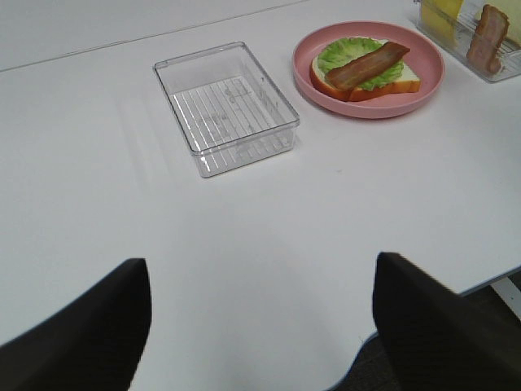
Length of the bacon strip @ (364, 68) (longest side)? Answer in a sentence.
It measures roughly 12.1 cm.

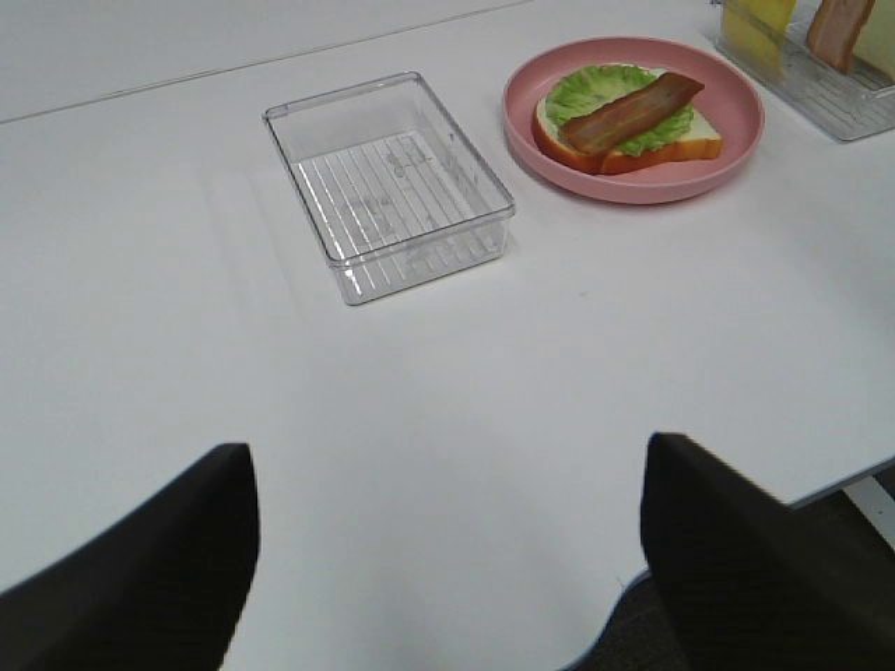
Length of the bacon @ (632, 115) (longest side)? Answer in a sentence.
It measures roughly 12.1 cm.

